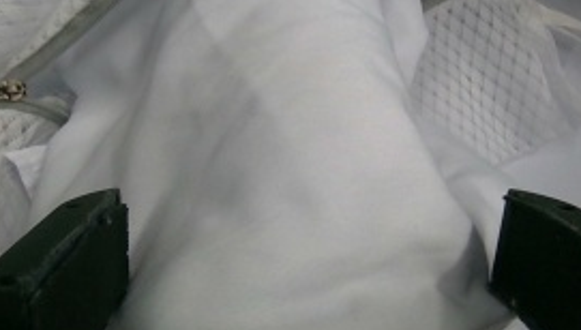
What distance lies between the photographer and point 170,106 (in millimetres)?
111

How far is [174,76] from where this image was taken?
0.368ft

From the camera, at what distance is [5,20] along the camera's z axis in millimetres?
157

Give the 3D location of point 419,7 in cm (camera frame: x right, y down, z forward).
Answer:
(5.1, -6.3, 19.2)

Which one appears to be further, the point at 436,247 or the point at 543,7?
the point at 543,7

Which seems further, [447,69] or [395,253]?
[447,69]

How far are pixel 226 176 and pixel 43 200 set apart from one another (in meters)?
0.072

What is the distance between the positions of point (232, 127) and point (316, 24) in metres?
0.031

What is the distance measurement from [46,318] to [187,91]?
6.1 cm

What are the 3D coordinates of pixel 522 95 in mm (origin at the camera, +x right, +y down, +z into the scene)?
(117, -35, 242)

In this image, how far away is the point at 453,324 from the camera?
0.297 ft

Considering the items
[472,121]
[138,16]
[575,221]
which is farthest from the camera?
[472,121]

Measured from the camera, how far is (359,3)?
4.70 inches

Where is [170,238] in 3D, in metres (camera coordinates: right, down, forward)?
(-0.025, 0.016, 0.096)

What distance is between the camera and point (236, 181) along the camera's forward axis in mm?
93

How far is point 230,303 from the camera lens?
0.271ft

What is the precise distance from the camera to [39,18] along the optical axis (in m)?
0.156

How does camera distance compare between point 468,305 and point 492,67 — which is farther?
point 492,67

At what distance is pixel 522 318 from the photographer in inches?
3.54

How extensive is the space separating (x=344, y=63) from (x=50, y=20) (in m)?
0.104

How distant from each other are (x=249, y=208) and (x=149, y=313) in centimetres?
2.8

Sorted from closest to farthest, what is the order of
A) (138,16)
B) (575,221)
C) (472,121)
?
(575,221), (138,16), (472,121)

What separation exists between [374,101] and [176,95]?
4.6cm
